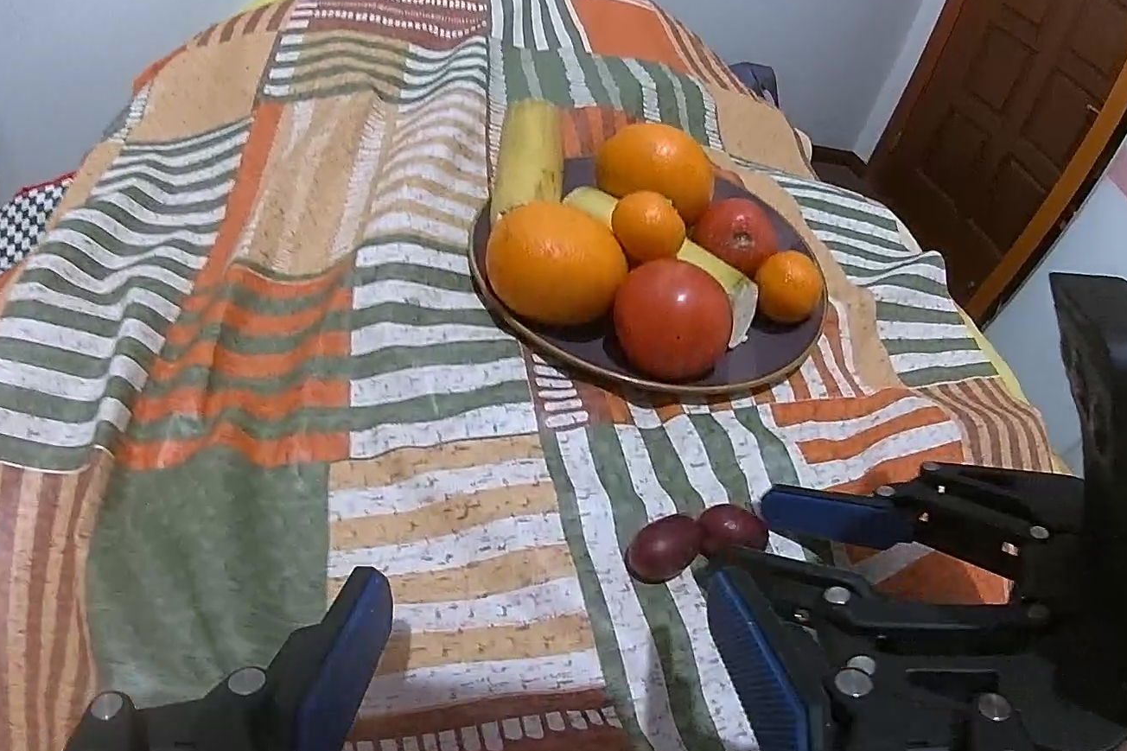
### in this photo, which way does the dark plate at (773,348) have to slide to end up at the large orange at (557,267): right or left?
left

### Estimate the width of the small dark red fruit at (663,548): is it below 4cm? Return a boolean.
true

### On the screen, to get to the dark plate at (773,348), which vertical direction does the small dark red fruit at (663,548) need to take?
up

### So if the large orange at (557,267) were to go to where the small dark red fruit at (663,548) is, what's that move in the camera's left/right, up/down and forward/back?
3.4cm right / 10.5cm down / 3.7cm back

